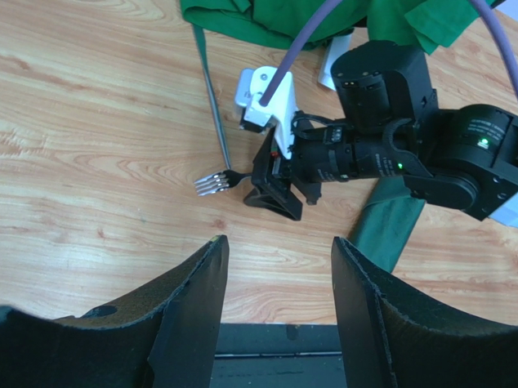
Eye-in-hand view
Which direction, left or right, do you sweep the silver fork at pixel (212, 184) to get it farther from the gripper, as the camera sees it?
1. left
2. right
1. left
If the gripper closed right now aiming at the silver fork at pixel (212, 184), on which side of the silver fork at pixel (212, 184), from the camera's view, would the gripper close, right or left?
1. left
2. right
2. right
